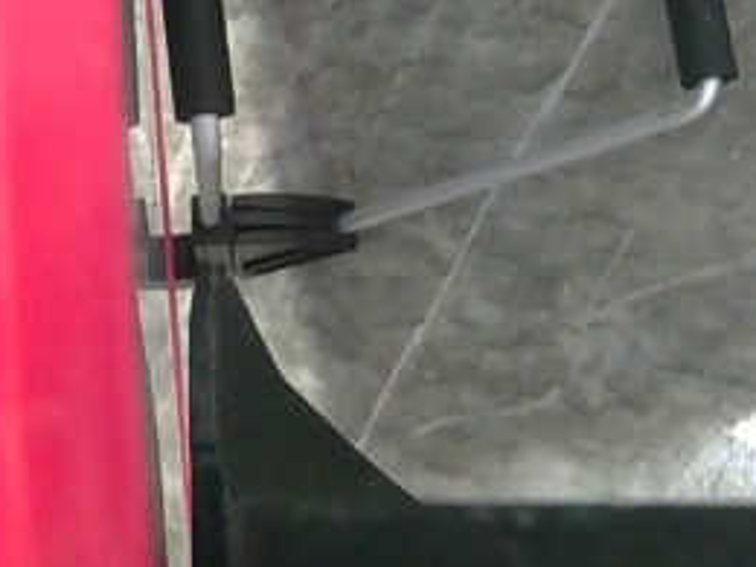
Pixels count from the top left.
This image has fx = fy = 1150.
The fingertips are 0.131 metres off the floor.
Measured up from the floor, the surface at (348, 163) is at 0.000 metres.
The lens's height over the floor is 0.224 metres.
